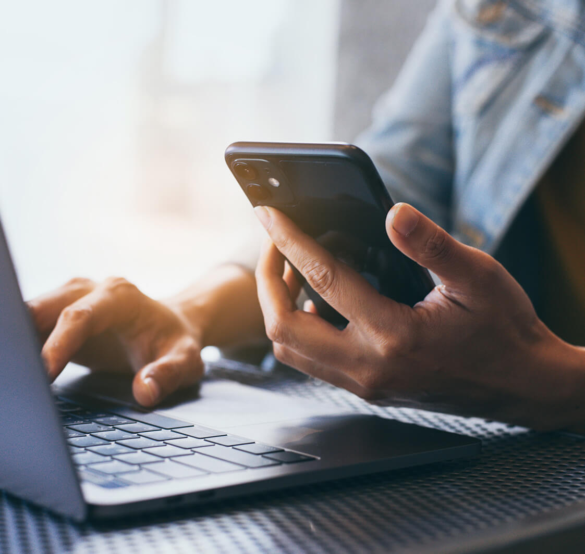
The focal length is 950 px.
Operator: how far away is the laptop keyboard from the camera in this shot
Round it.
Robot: Around 49 cm
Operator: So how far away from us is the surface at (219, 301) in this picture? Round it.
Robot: Around 80 cm
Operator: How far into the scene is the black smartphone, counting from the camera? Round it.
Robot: Around 55 cm
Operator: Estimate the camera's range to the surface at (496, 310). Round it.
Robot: Around 55 cm
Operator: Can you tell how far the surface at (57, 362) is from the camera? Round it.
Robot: Around 60 cm
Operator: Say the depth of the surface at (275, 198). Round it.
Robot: Around 58 cm
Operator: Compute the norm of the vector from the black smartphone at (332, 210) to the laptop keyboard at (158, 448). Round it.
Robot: Around 17 cm
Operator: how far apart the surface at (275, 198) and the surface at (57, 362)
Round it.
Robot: Around 17 cm
